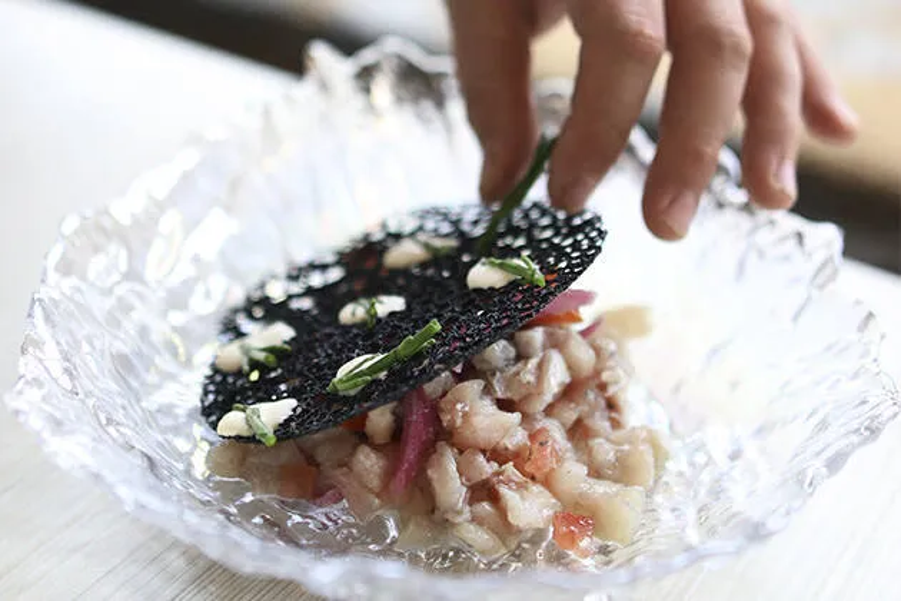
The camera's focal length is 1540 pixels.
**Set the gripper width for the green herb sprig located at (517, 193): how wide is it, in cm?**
It measures about 0.4 cm.

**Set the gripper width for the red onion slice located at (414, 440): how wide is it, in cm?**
It measures about 0.8 cm.

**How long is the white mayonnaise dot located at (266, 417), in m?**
It measures roughly 0.019 m.

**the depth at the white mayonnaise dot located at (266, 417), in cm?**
I'd say 35.1 cm.

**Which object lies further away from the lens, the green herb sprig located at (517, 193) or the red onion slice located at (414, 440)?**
The green herb sprig is further.

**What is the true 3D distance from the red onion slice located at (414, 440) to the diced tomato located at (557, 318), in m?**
It's about 0.055 m.

